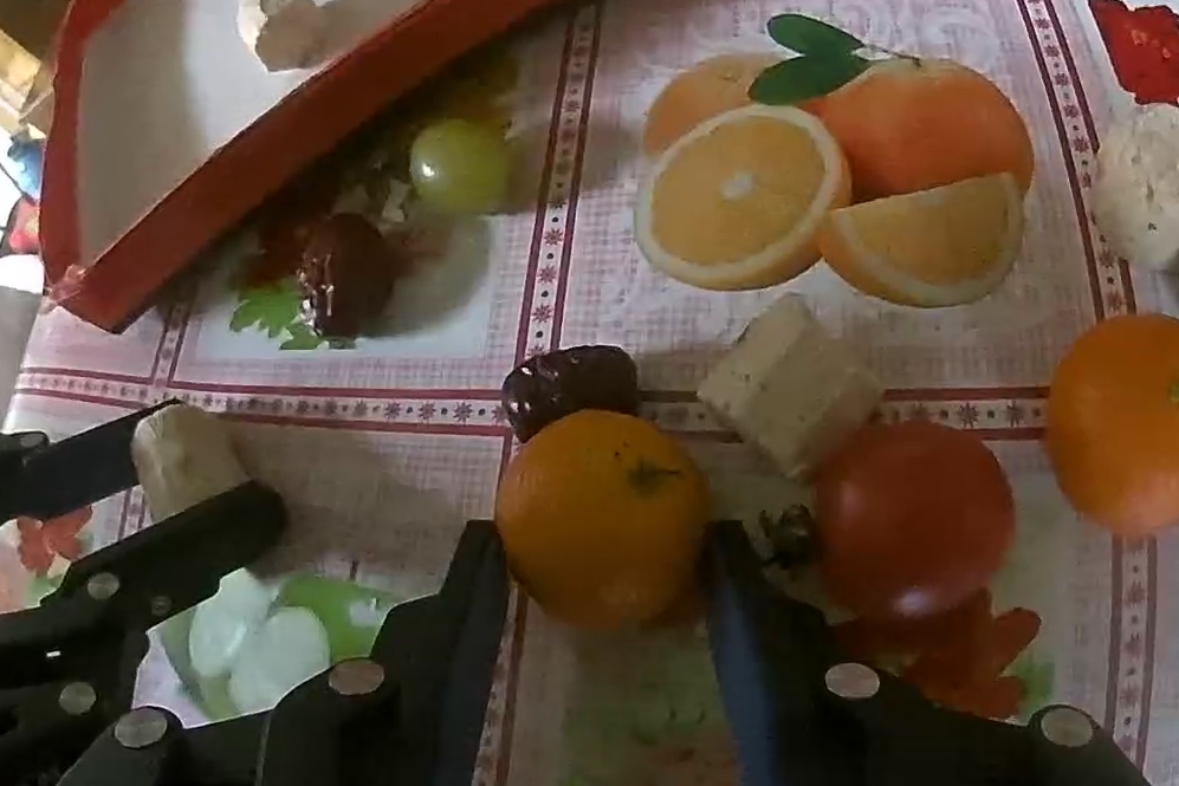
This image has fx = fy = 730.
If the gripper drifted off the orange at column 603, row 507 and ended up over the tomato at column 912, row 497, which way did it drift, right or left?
Right
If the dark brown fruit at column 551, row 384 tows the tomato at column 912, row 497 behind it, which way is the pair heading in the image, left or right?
Left
